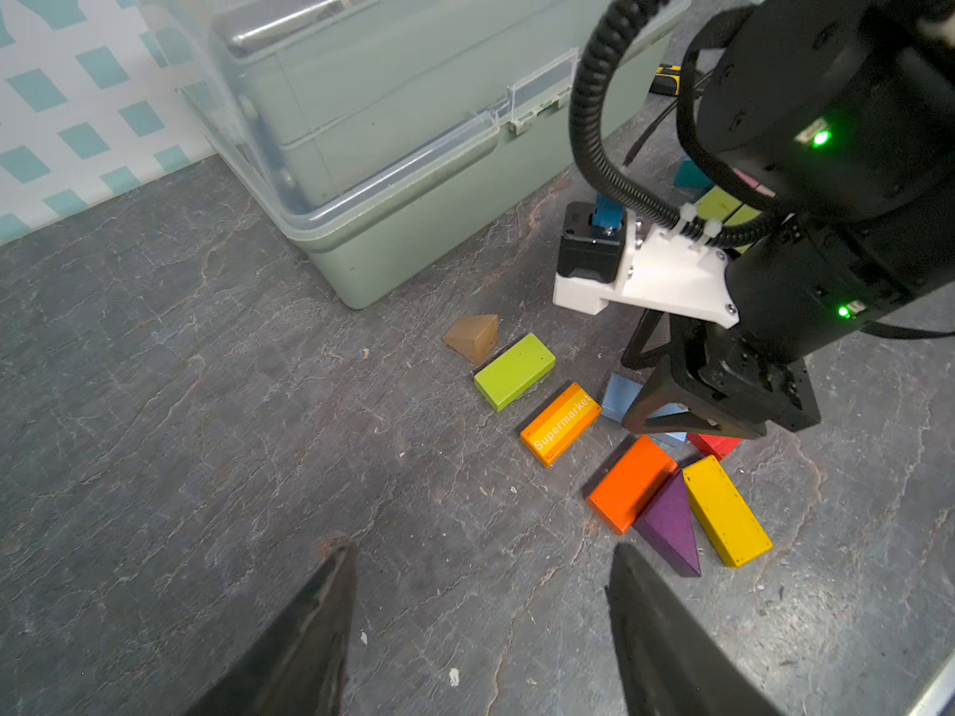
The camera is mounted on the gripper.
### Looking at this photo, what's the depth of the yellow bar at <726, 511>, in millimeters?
259 mm

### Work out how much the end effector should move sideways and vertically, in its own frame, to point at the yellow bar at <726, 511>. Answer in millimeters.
Right by 160 mm, then down by 118 mm

